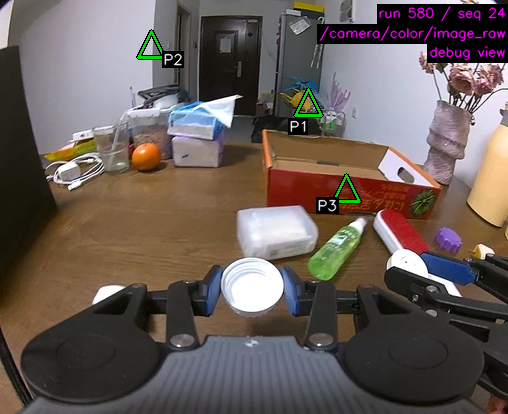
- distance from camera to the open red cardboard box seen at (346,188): 33 cm.
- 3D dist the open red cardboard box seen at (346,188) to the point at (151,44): 270 cm.
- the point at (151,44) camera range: 194 cm.
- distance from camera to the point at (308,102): 239 cm.
